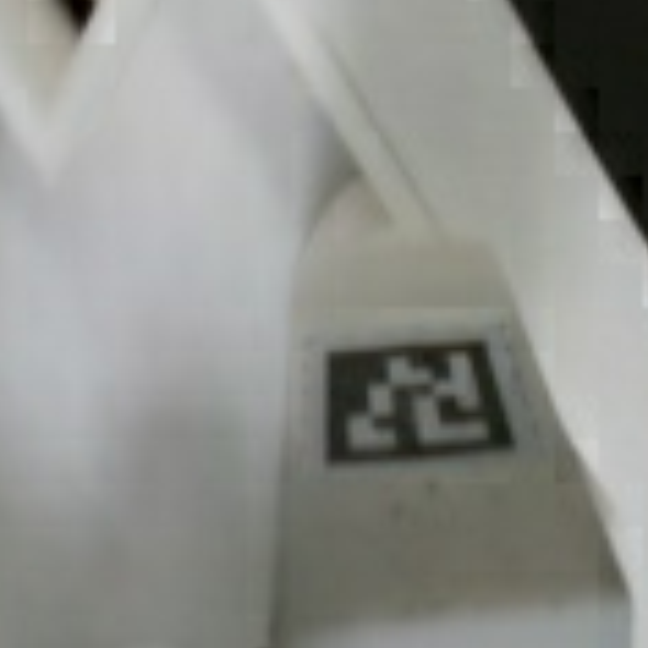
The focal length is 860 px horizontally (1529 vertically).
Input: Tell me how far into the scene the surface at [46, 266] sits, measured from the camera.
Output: I'd estimate 15.8 cm.
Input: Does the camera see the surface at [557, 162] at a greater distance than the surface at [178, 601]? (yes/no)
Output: no
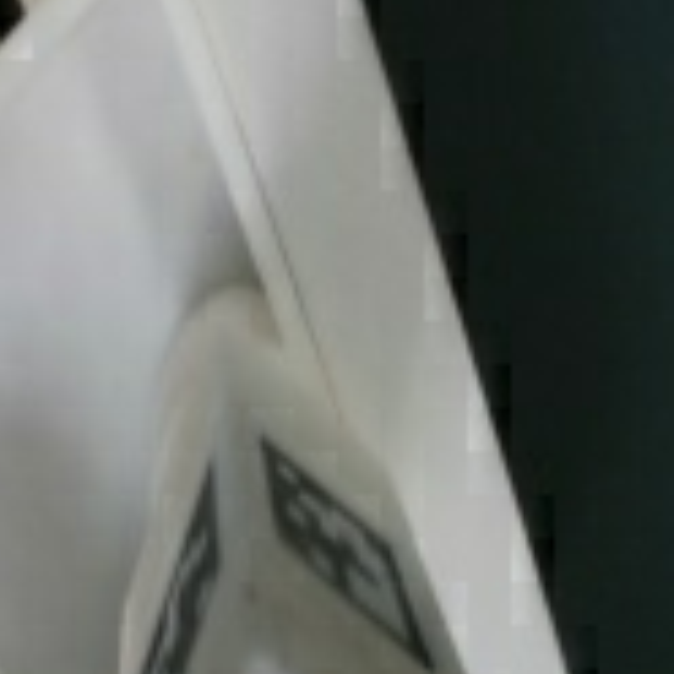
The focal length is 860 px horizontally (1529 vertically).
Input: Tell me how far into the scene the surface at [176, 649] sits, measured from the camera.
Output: I'd estimate 9.7 cm.
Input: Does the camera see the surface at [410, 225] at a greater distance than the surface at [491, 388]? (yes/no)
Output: no
